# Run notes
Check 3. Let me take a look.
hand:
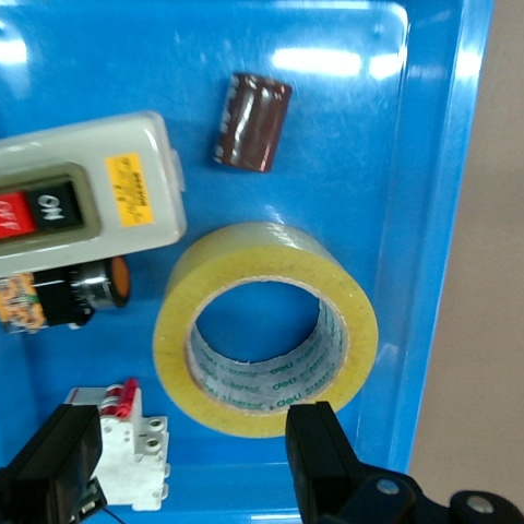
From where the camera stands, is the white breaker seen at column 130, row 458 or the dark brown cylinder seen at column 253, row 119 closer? The dark brown cylinder.
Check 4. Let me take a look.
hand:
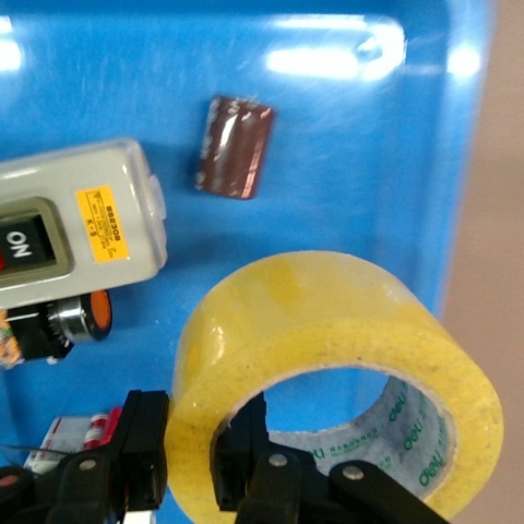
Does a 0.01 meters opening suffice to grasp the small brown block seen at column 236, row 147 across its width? No.
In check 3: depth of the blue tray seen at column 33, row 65 0.207 meters.
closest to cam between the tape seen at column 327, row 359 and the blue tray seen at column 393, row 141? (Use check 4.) The tape.
